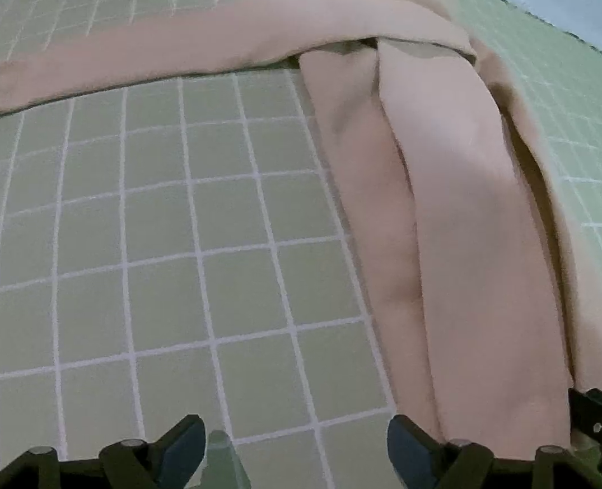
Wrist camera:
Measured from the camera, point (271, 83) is 286 mm away.
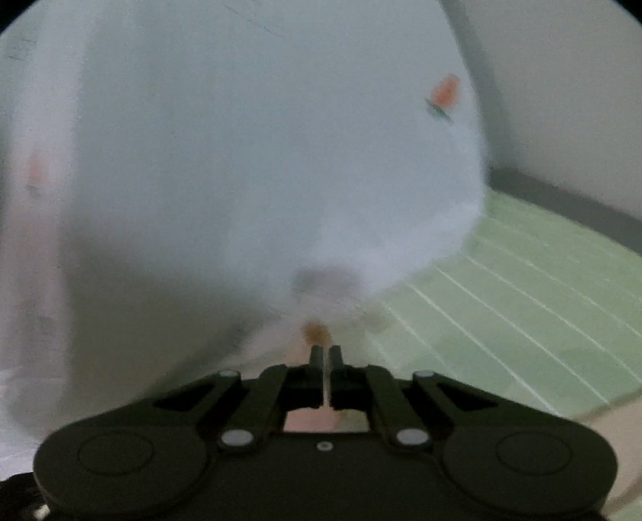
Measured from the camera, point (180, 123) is 237 mm away.
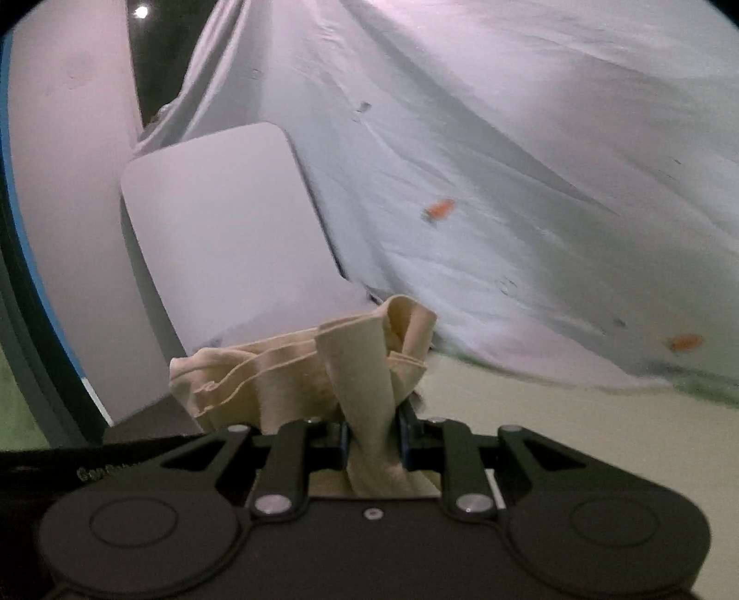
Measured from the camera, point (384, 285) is 730 mm away.
